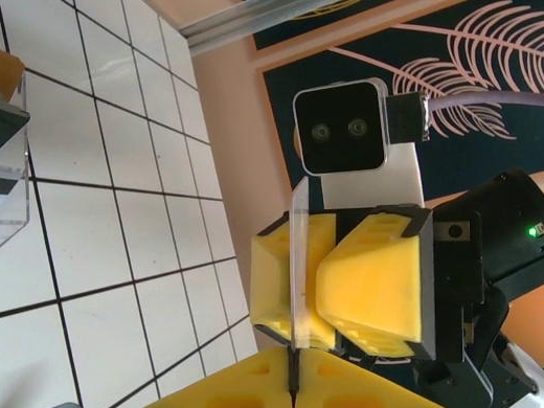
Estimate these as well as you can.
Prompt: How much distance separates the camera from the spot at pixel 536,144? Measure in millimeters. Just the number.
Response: 644

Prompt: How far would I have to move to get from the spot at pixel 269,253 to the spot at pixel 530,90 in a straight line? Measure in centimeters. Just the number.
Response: 69.0

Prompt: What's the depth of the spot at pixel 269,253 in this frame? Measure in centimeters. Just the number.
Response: 13.9

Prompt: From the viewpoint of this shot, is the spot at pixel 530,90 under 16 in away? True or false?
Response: False.

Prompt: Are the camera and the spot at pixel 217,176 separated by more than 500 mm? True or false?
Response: True.

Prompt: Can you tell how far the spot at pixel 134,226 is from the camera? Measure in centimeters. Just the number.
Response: 45.3

